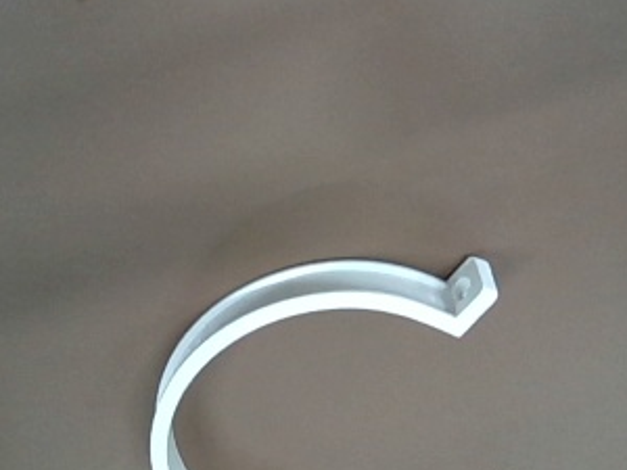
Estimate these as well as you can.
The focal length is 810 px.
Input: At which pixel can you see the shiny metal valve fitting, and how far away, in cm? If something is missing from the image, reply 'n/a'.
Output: n/a
